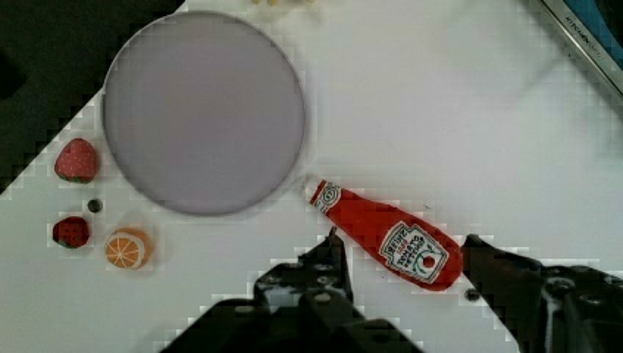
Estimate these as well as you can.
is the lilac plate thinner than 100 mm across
no

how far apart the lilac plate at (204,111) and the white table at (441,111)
291 mm

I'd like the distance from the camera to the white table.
568 mm

